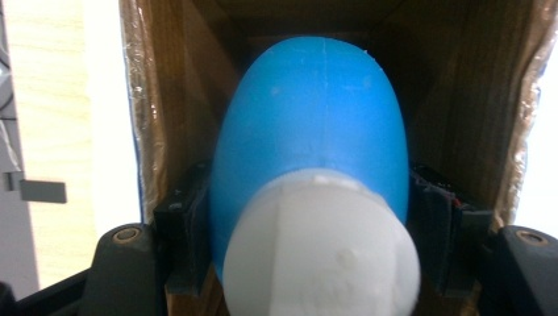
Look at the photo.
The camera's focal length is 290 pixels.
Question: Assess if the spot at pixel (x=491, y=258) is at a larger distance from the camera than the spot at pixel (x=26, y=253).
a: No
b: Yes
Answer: a

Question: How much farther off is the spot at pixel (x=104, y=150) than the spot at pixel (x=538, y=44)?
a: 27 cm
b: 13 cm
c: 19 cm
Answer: c

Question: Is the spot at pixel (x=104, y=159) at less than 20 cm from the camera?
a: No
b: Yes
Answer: a

